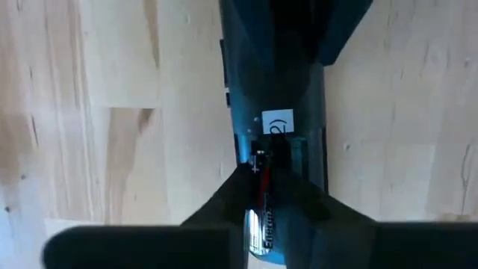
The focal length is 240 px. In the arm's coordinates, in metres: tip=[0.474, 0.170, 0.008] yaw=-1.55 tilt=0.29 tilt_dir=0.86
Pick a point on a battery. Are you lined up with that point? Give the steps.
Battery: at (261, 220)
Going straight down, the gripper lands at: (261, 176)
Offset right in the picture ≈ 0.003 m
Offset up in the picture ≈ -0.011 m
Picture right, in the arm's axes = (cos(yaw), sin(yaw)) = (cos(-1.55), sin(-1.55)) = (0.021, -1.000)
Picture up, in the arm's axes = (-sin(yaw), cos(yaw)) = (1.000, 0.021)
Move = offset right * picture right + offset up * picture up = 0.003 * (0.021, -1.000) + (-0.011) * (1.000, 0.021) = (-0.011, -0.003) m
New position = tip + move = (0.474, 0.170) + (-0.011, -0.003) = (0.463, 0.167) m
Distance to move = sqrt((-0.011)^2 + (-0.003)^2) = 0.011 m
Lined up (within 0.02 m)? 0.011 < 0.02, so yes
